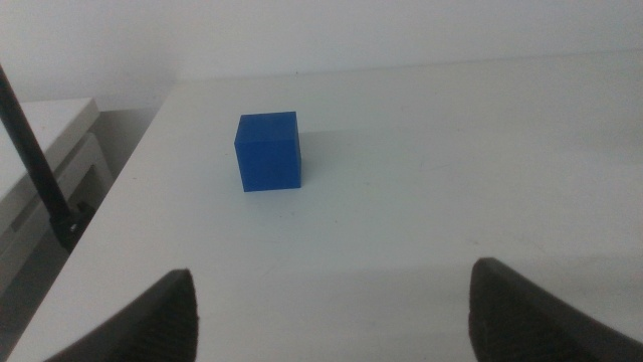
How much farther forward along the gripper's pointing direction is the dark rod located at (43, 176) than the fingertips? In inches, please.
10.9 in.
Please find the distance between the blue cube located at (266, 141) and the gripper's fingertips. In inches, please.
10.2 in.
